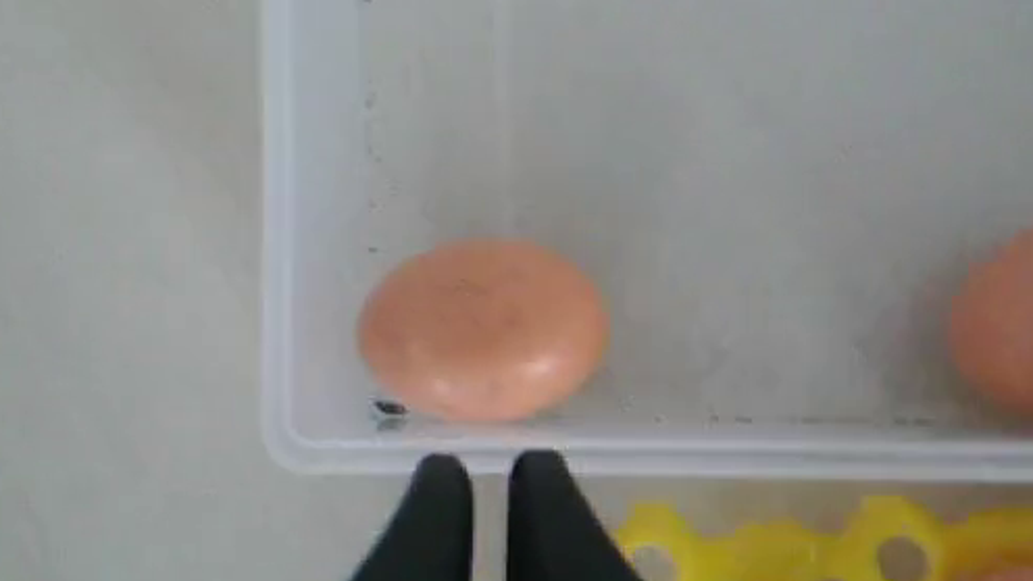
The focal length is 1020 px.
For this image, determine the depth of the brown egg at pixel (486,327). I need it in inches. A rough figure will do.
~8 in.

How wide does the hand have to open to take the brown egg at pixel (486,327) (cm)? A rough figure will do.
~5 cm.

